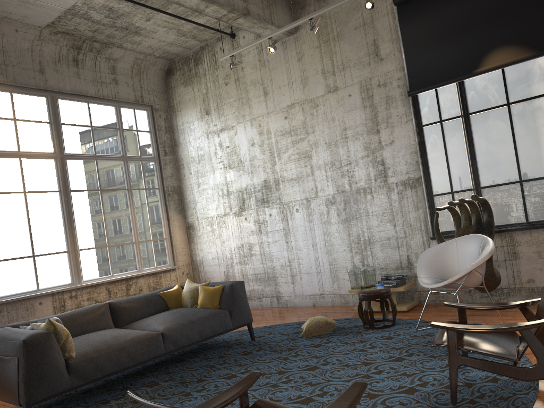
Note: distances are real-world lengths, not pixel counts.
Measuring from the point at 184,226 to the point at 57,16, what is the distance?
4.51 meters

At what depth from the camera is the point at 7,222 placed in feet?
23.9

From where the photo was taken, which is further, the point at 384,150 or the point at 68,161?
the point at 68,161

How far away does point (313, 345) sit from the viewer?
558 cm

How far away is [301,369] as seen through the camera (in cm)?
470

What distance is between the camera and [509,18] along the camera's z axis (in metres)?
6.04

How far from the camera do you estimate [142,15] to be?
25.7 ft

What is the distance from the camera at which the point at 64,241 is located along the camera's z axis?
7.98 meters

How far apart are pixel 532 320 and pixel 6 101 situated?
7842 millimetres

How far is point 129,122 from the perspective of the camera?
936cm

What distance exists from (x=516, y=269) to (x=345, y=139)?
3138 mm

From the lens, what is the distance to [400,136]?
7.04 metres

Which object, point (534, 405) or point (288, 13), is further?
point (288, 13)

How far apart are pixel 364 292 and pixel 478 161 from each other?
2470 mm

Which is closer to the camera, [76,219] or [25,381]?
[25,381]

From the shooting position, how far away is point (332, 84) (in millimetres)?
7669

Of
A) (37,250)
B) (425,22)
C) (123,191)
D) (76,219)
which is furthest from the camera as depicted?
(123,191)

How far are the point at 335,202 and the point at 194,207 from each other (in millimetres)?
3372

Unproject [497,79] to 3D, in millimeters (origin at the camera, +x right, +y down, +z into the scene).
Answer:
(3012, -1867, 6289)

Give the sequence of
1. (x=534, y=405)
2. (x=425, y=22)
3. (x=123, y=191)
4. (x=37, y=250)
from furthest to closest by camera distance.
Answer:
(x=123, y=191) → (x=37, y=250) → (x=425, y=22) → (x=534, y=405)

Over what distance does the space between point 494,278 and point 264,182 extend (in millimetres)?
4264

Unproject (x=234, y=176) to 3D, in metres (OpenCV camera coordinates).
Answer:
(-0.74, -0.82, 9.11)

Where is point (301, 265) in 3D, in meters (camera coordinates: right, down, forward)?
(0.52, 0.81, 8.30)
